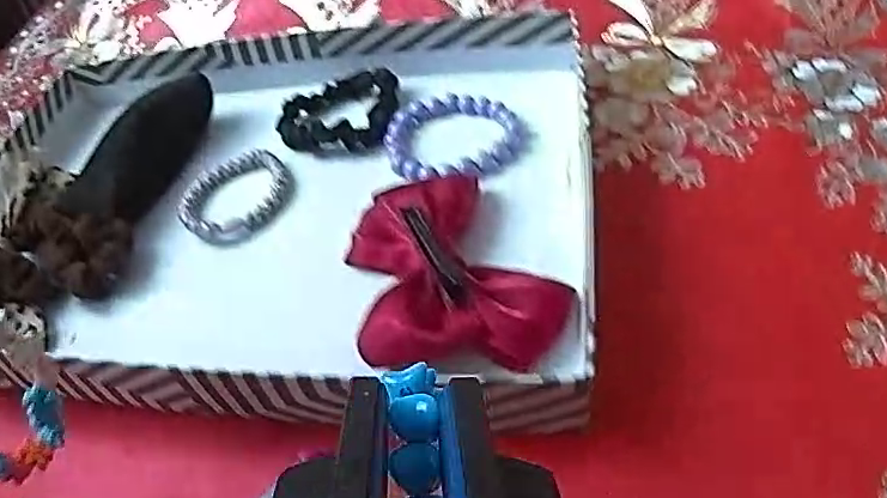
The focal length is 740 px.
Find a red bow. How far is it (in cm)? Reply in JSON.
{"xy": [439, 308], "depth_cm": 27.4}
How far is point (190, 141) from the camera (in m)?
0.399
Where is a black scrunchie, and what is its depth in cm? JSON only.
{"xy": [301, 125], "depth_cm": 38.1}
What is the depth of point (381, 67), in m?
0.398
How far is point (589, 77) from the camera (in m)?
0.387
